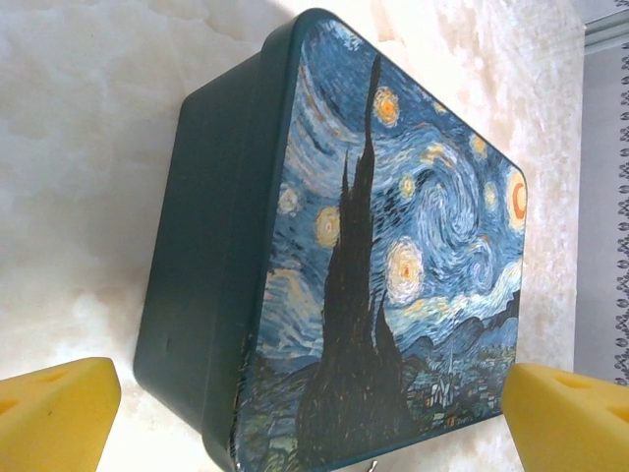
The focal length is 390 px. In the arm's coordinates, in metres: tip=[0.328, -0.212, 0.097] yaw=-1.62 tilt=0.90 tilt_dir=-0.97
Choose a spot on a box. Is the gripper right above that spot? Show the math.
Box: pixel (393, 246)
Spot straight below the gripper: (286, 372)
Gap right in the picture ≈ 0.044 m
Gap up in the picture ≈ 0.033 m
Picture right, in the arm's axes = (cos(yaw), sin(yaw)) = (cos(-1.62), sin(-1.62)) = (-0.049, -0.999)
Picture up, in the arm's axes = (-sin(yaw), cos(yaw)) = (0.999, -0.049)
Move = gap right · picture right + gap up · picture up = 0.044 · (-0.049, -0.999) + 0.033 · (0.999, -0.049) = (0.031, -0.046) m
Target = tip + move = (0.328, -0.212) + (0.031, -0.046) = (0.359, -0.258) m
Distance to move = √(0.031² + (-0.046)²) = 0.055 m
Lined up (within 0.02 m)? 0.055 ≥ 0.02, so no
